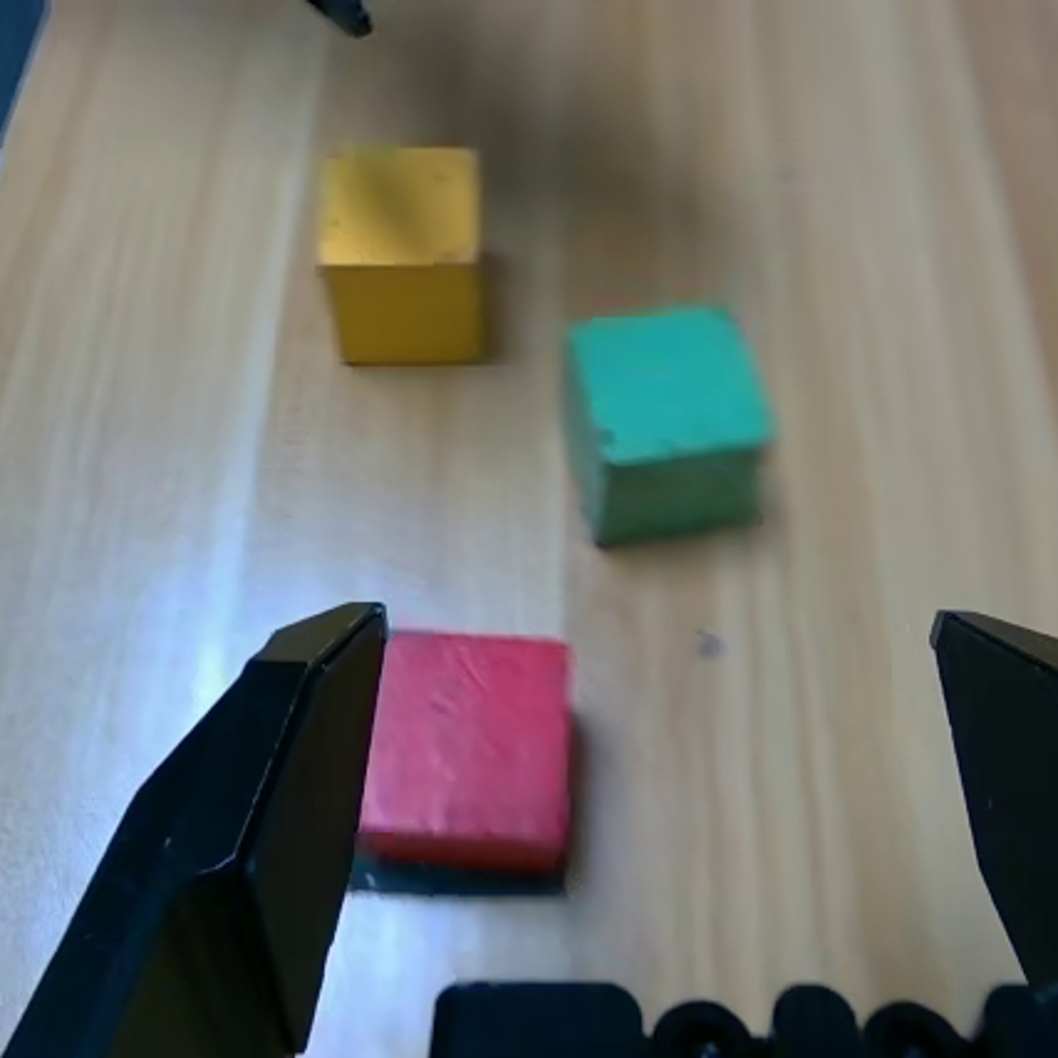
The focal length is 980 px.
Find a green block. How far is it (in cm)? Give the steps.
Pixel: (667, 410)
Endpoints: (649, 313), (684, 530)
Apparent span = sqrt((684 - 649)^2 + (530 - 313)^2) = 220 px
Actual span: about 5.4 cm
Depth = focal length * actual span / apparent span = 980 * 5.4 / 220 = 24.1 cm
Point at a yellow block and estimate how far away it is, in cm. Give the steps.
Pixel: (402, 209)
Endpoints: (400, 149), (400, 362)
Apparent span = 362 - 149 = 213 px
Actual span: about 5.6 cm
Depth = focal length * actual span / apparent span = 980 * 5.6 / 213 = 25.8 cm
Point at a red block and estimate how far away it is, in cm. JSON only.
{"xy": [469, 774], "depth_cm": 19.0}
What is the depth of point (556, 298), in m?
0.285
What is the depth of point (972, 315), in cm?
28.9
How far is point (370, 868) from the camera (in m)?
0.213
